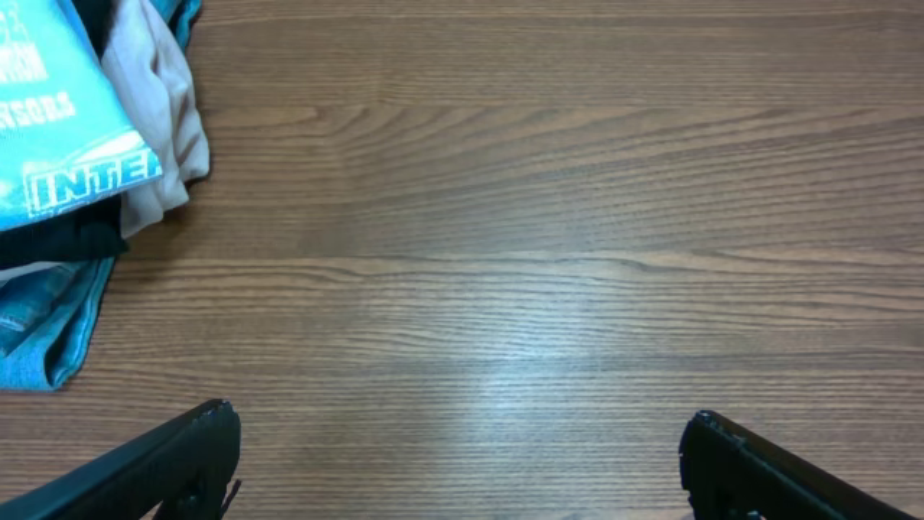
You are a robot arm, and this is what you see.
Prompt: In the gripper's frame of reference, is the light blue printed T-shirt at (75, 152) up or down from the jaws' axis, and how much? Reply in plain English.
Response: The up/down move of the end effector in its own frame that lines it up with the light blue printed T-shirt at (75, 152) is 0.025 m up.

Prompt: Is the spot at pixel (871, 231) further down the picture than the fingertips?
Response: No.

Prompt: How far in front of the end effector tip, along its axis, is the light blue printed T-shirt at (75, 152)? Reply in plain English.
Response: Along the tool axis, the light blue printed T-shirt at (75, 152) sits beyond the tool tip by 0.135 m.

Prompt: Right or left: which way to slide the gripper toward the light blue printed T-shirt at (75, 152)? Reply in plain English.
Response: Relative to the gripper, the light blue printed T-shirt at (75, 152) is on the left.

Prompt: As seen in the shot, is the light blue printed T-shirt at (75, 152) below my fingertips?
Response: No.

